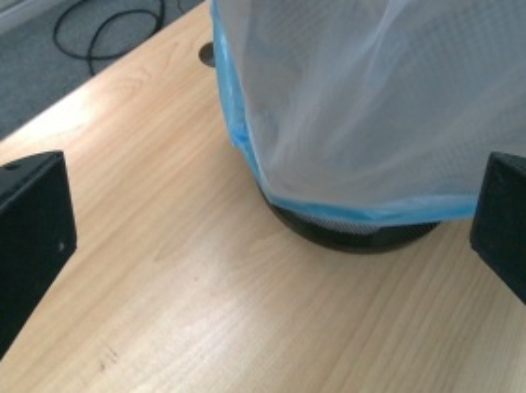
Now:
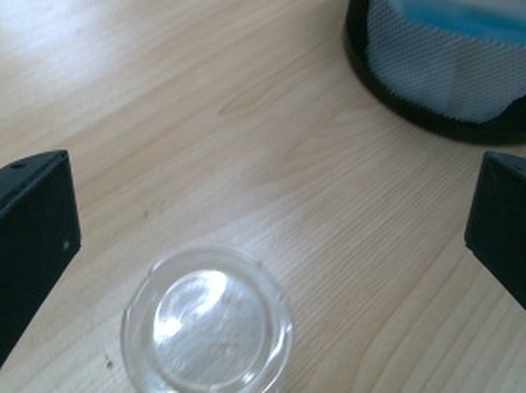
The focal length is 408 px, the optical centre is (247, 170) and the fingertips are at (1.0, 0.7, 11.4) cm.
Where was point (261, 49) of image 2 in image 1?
[185, 189]
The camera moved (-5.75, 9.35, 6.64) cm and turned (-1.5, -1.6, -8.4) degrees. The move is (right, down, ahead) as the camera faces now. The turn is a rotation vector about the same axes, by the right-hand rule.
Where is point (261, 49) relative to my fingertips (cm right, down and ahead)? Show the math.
Same point in image 1: (185, 189)
Lens distortion: small
With the camera's turn undone = (185, 189) rotated by (1.5, 1.6, 8.4) degrees = (195, 170)
Shift in y = 170 - 49 = 121 px
Pixels from centre = 170 - 170 = 0 px
Depth = (focal length × move down - pixels from centre × move ahead) / shift = (408 × 9.35 - 0 × 6.64) / 121 = (3814.8 - 0) / 121 = 3814.8 / 121 = 31.5 cm
Right of the camera = (x - centre x) × depth / focal length = (261 - 247) × 31.5 / 408 = 1.1 cm
Down from the camera = (y - centre y) × depth / focal length = (49 - 170) × 31.5 / 408 = -9.3 cm
Offset = (right, down, depth) - fingertips = (1.1, -9.3, 31.5) - (1.0, 0.7, 11.4) = (0.1, -10.0, 20.1) cm
Between the fingers? no
